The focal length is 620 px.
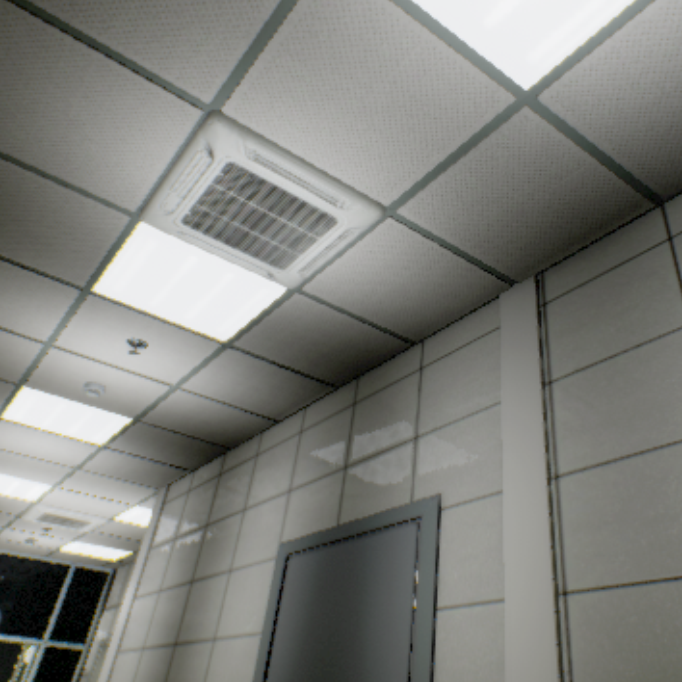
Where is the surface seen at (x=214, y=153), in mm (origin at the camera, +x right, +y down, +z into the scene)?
(-588, -911, 2959)

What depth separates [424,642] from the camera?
3306mm

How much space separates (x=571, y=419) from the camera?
2.96m

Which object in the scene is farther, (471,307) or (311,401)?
(311,401)

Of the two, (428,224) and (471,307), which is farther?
(471,307)

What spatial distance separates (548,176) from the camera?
2809mm

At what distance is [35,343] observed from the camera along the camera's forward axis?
16.9 ft

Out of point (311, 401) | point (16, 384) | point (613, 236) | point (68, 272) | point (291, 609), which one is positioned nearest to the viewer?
point (613, 236)

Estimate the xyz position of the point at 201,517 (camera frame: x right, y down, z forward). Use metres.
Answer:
(-1.33, 1.69, 6.77)

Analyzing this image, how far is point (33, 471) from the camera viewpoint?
813 centimetres

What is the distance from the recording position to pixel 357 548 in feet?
13.6

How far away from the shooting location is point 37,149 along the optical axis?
3213mm

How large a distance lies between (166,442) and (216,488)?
0.69m

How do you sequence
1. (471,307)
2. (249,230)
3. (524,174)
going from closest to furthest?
(524,174) < (249,230) < (471,307)

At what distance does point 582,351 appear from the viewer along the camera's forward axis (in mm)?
3026

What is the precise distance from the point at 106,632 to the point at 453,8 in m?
12.5

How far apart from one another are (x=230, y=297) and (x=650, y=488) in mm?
2761

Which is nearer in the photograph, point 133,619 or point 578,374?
point 578,374

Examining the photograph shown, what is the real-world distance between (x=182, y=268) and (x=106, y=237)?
452 mm

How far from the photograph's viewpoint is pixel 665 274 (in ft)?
8.93

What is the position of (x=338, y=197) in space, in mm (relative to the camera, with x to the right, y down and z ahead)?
(-3, -745, 3112)

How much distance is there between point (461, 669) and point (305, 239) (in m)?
2.24

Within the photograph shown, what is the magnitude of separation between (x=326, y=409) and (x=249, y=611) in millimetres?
1552
